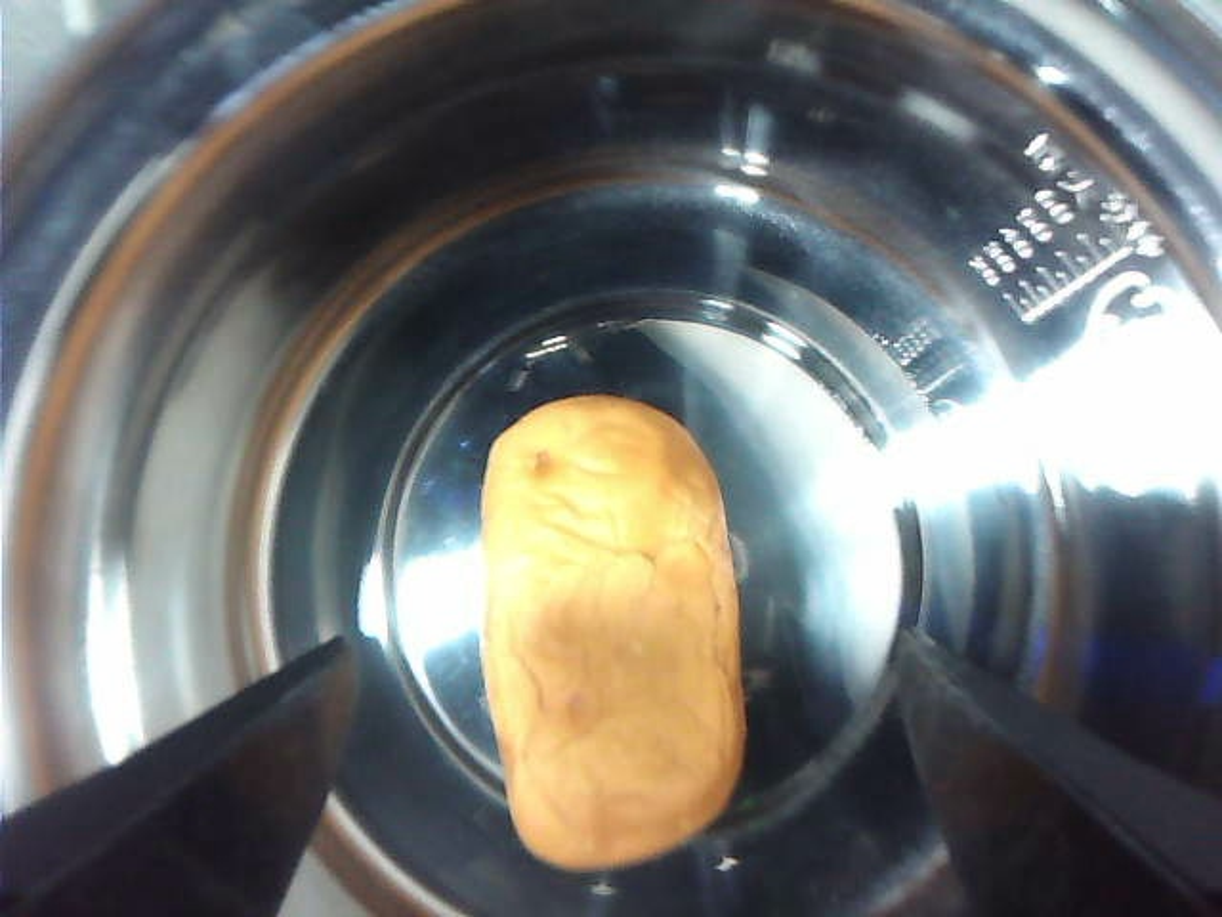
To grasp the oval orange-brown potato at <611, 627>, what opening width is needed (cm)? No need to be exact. 5
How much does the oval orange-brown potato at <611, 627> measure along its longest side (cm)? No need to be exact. 8
